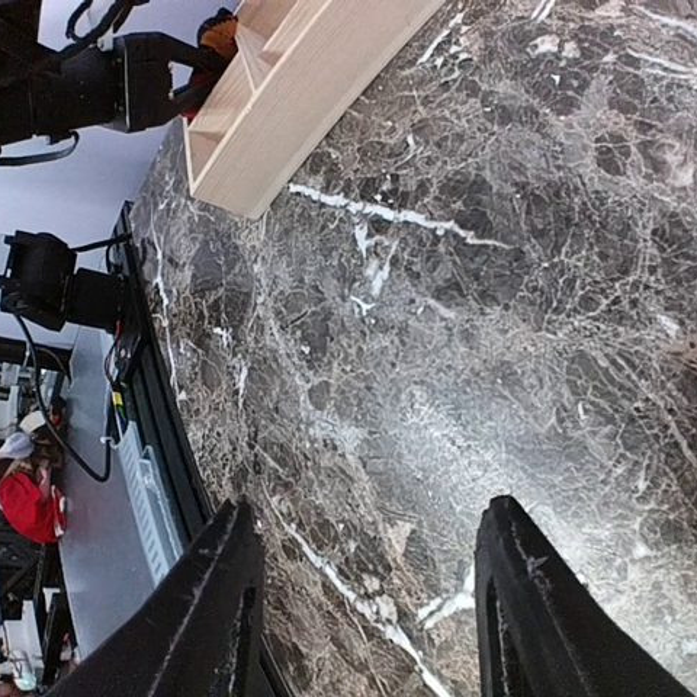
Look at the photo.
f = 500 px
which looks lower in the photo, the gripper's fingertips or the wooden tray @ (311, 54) the gripper's fingertips
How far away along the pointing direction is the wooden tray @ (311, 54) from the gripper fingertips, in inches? ~9.3 inches
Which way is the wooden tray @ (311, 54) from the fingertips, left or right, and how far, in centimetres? left by 3.4 centimetres
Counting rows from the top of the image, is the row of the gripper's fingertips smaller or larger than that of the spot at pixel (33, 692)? smaller
